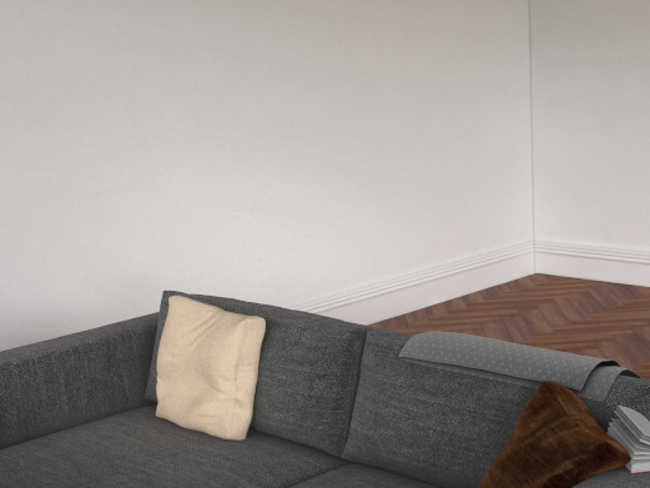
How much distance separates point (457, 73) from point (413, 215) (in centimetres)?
98

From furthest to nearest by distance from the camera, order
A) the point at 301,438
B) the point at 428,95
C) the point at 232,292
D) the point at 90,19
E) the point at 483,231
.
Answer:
1. the point at 483,231
2. the point at 428,95
3. the point at 232,292
4. the point at 90,19
5. the point at 301,438

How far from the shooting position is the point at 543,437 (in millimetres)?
2774

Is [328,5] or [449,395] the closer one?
[449,395]

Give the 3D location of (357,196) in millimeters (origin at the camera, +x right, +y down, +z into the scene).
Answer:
(198, -282, 6714)

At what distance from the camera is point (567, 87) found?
7.59 metres

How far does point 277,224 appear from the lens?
6299 mm

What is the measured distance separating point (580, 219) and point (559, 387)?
16.1 ft

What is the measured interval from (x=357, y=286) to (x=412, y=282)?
1.59 feet

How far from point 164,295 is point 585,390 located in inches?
78.2

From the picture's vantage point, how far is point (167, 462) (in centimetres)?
363

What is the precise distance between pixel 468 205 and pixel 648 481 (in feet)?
16.4

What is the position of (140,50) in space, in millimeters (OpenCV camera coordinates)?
(-890, -932, 5612)

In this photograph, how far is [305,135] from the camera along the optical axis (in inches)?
252

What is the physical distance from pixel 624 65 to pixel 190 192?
3.12m

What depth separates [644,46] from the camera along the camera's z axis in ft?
23.3

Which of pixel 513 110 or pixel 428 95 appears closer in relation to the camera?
pixel 428 95

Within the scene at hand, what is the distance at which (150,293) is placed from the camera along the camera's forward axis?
575cm

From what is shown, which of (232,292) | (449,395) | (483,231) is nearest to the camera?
(449,395)

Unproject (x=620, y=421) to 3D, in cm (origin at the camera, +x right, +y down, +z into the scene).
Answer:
(76, 45, 277)

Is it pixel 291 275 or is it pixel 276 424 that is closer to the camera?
pixel 276 424

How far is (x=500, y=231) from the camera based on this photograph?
772 centimetres

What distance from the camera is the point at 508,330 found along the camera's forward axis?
21.2ft
